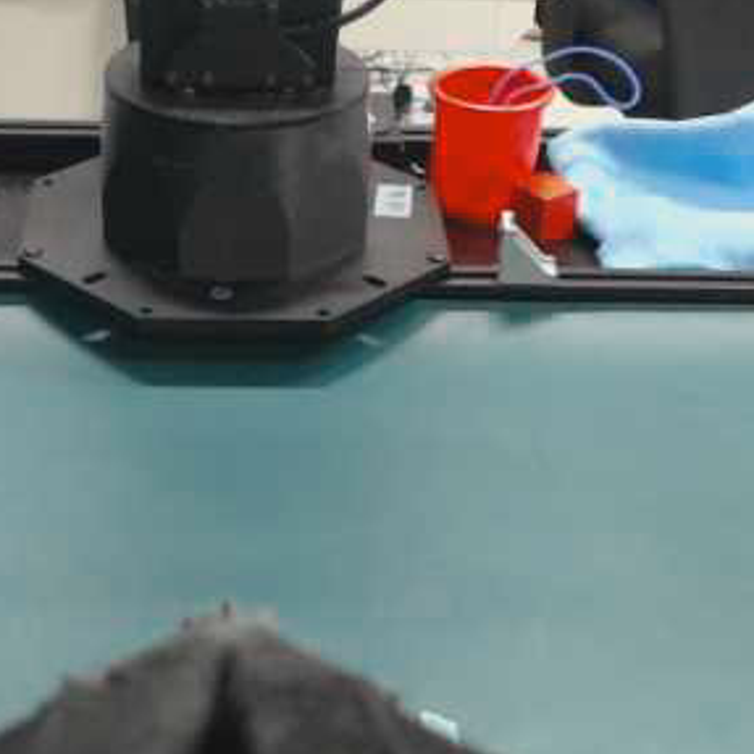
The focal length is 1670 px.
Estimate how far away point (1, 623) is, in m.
0.576
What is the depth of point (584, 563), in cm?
61.1
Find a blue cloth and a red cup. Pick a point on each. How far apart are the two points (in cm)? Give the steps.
Blue cloth: at (723, 185), depth ~ 83.7 cm
Red cup: at (484, 137), depth ~ 78.7 cm
Gap in the image plane ~ 12.9 cm
Depth gap = 83.7 - 78.7 = 5.0 cm
Distance = sqrt(gap in the image plane**2 + depth gap**2) = sqrt(12.9**2 + 5.0**2) = 13.8 cm
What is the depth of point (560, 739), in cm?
53.3
